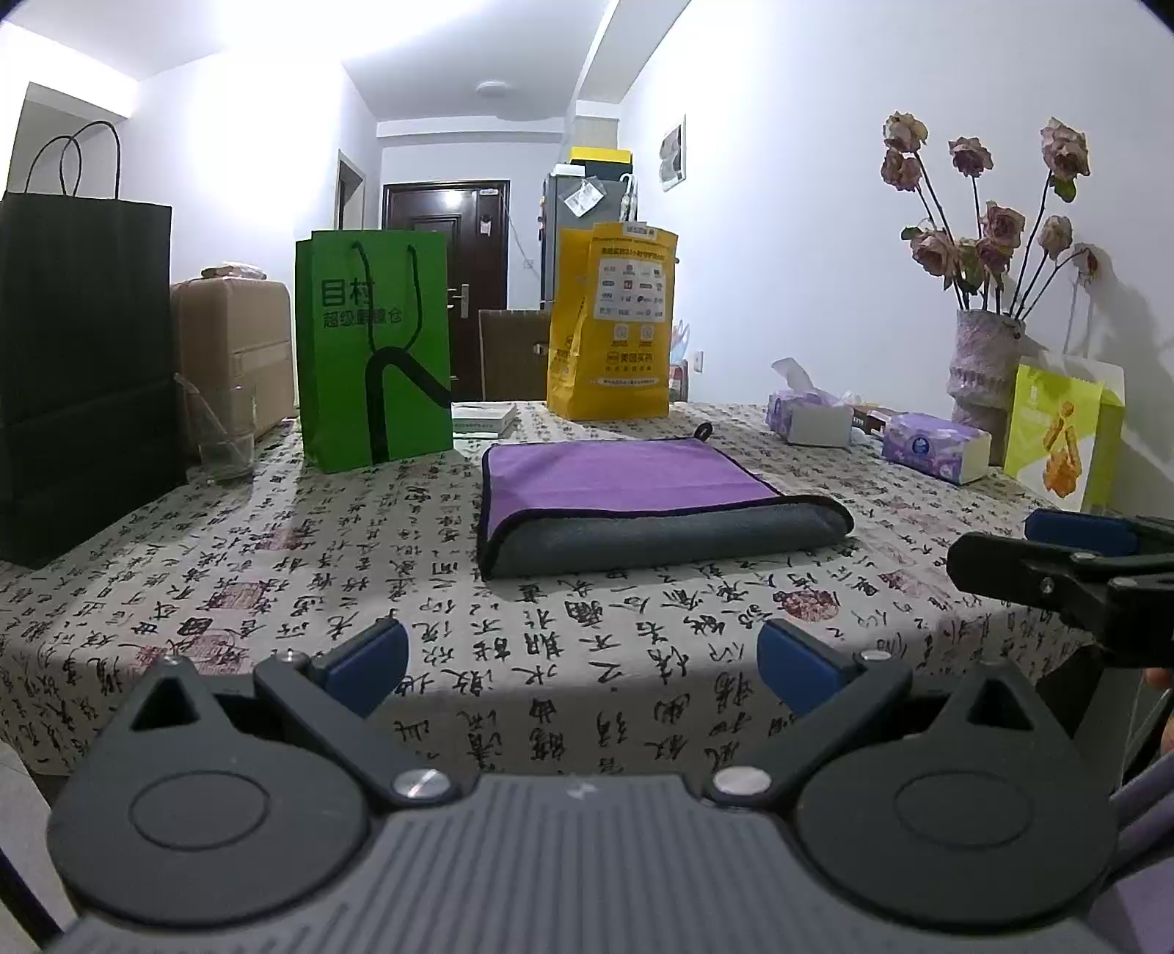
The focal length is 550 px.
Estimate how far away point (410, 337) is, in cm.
60.2
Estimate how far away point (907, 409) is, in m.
1.042
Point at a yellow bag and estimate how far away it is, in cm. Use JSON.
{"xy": [613, 299], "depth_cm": 78.9}
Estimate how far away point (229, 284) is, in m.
0.542
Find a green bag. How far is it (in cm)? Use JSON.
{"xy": [373, 369], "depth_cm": 58.2}
